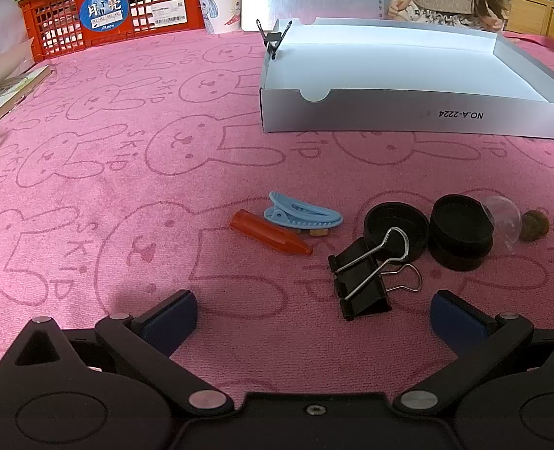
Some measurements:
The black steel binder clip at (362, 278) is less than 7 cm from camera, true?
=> No
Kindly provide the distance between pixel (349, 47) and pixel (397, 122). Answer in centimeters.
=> It comes to 19.6 cm.
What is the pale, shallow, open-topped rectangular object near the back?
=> A box or box lid
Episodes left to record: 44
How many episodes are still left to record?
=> 44 episodes
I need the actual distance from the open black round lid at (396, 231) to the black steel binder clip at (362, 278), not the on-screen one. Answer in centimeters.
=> approx 3.1 cm
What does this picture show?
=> A robot gripper faces a pink cloth with rabbit drawings, on which lie a few small items such as clips, a crayon-like orange stick and round black pieces, with an open box behind them.
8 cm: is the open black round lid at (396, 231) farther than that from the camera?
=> Yes
